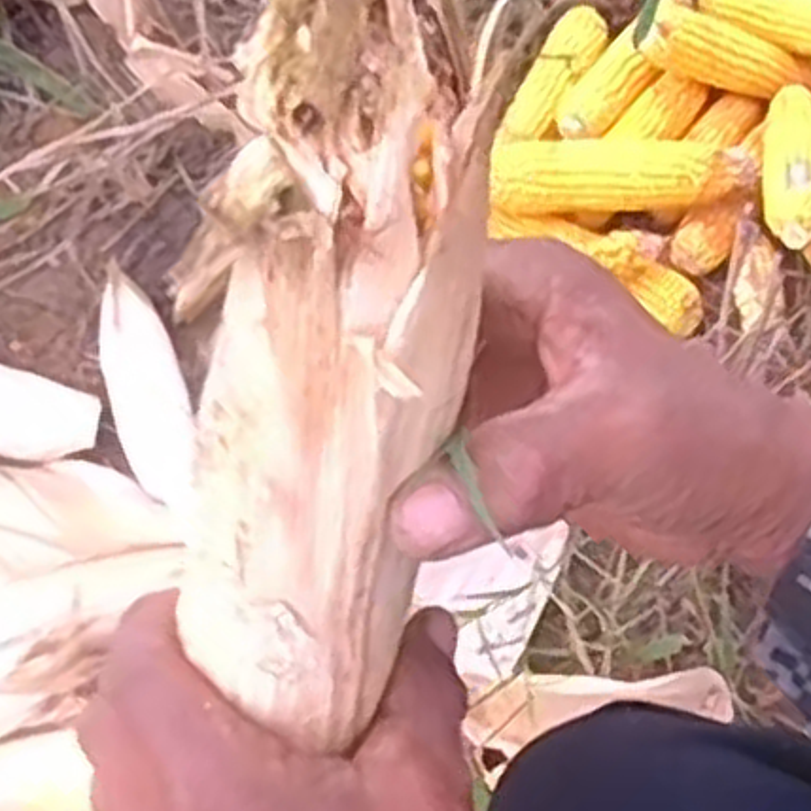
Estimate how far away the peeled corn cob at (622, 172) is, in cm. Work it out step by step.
Opposite edges: (490, 176), (756, 176)
True size ≈ 22.4 cm
Apparent size = 756 - 490 = 266 px
Focal length ≈ 1260 px
Distance from the camera = focal length × true size / apparent size = 1260 × 22.4 / 266 = 106.1 cm
